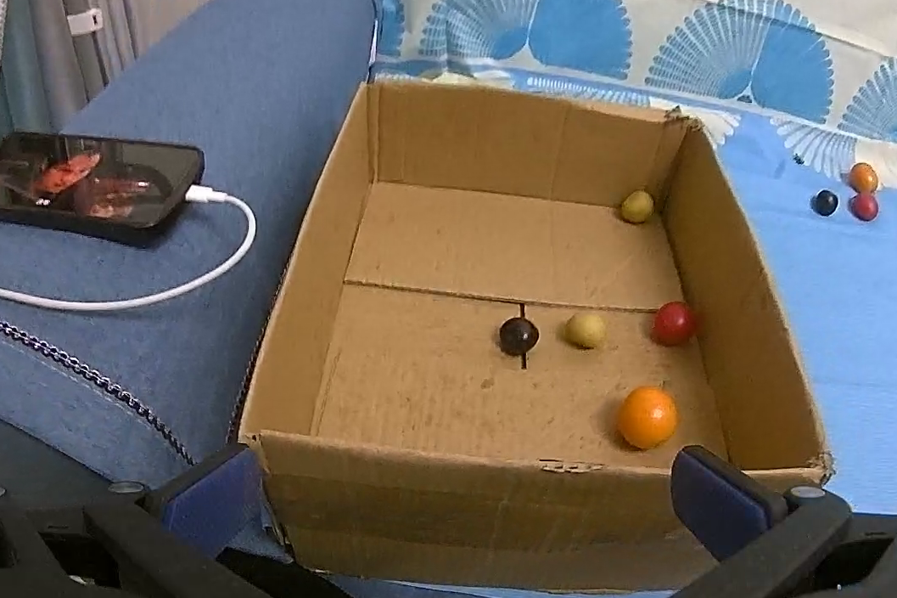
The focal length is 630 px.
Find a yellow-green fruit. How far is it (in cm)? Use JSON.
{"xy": [636, 211], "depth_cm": 53.4}
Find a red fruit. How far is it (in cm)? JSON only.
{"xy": [673, 325], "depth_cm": 43.7}
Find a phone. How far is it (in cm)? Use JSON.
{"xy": [121, 191], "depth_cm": 30.4}
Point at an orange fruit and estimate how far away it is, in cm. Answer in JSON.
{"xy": [649, 418], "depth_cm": 36.0}
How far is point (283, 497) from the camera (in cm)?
28.1
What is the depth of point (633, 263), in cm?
50.8
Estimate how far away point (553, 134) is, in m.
0.51
